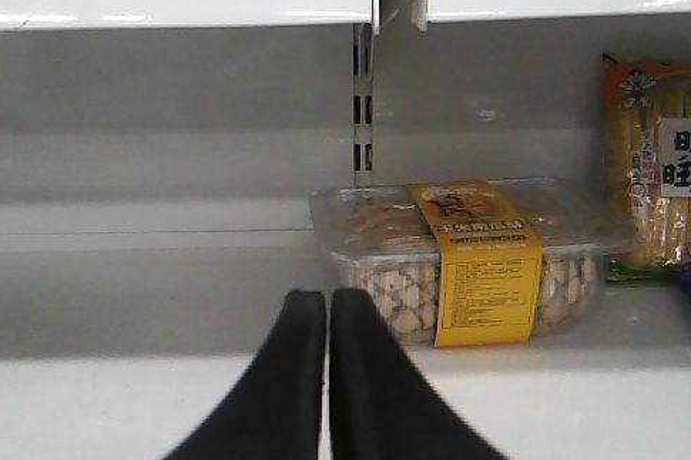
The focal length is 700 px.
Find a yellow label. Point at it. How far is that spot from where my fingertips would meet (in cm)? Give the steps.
Where the fingertips would meet: at (329, 340), depth ≈ 12.0 cm
Yellow label: at (489, 245), depth ≈ 49.8 cm
Ahead = object depth - fingertip depth = 49.8 - 12.0 = 37.8 cm
Right of the fingertips ≈ 11.3 cm
Down from the fingertips ≈ 2.7 cm
Total distance = √(ahead² + right² + down²) = √(37.8² + 11.3² + 2.7²) = 39.5 cm
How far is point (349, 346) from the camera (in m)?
0.10
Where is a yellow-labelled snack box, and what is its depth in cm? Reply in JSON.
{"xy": [375, 234], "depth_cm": 53.7}
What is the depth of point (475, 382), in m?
0.49
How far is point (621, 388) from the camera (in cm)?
48.5
